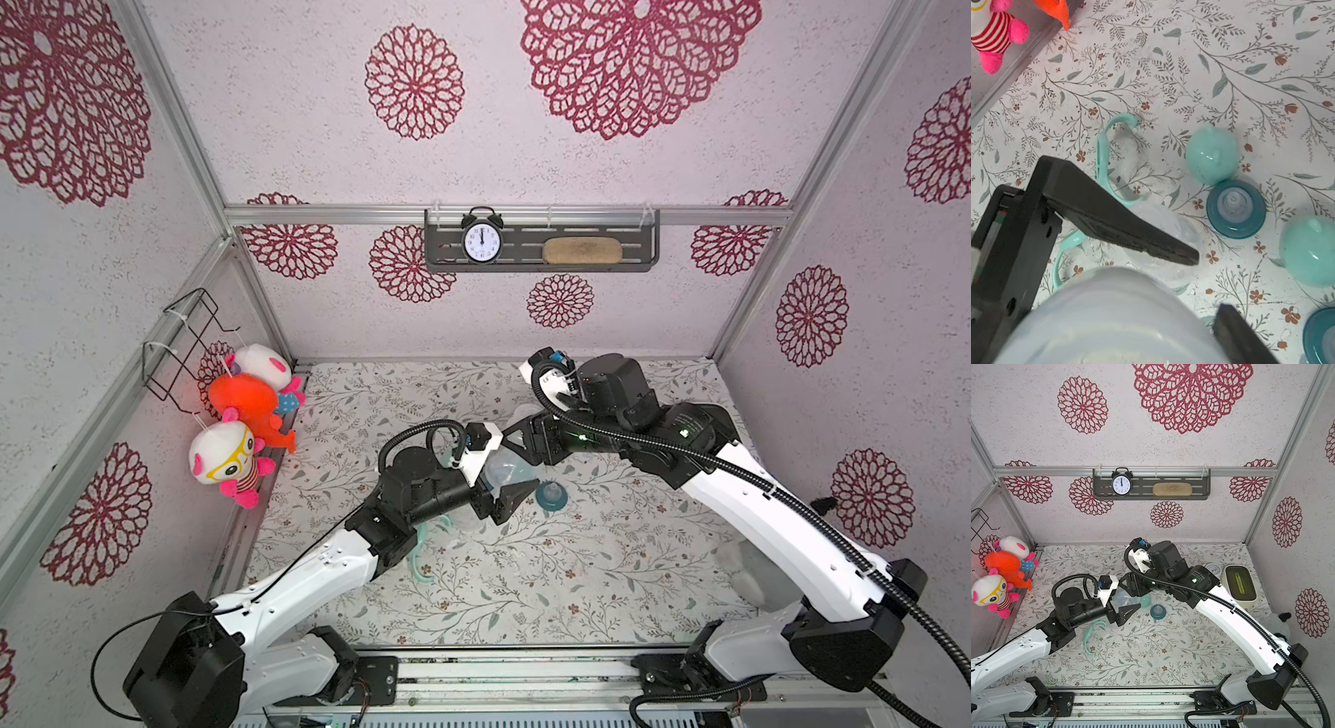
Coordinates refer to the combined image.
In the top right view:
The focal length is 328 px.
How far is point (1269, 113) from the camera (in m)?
0.45
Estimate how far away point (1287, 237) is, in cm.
34.9
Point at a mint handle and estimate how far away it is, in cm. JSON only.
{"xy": [1103, 157], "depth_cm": 44.1}
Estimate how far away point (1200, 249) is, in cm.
40.4
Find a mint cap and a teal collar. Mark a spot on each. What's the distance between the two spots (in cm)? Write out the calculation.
Mint cap: at (1212, 156), depth ≈ 39.9 cm
Teal collar: at (1236, 207), depth ≈ 37.5 cm
Offset in the image plane ≈ 5.8 cm
Depth offset = 39.9 - 37.5 = 2.4 cm
Total distance = √(offset in the image plane² + depth offset²) = √(5.8² + 2.4²) = 6.3 cm
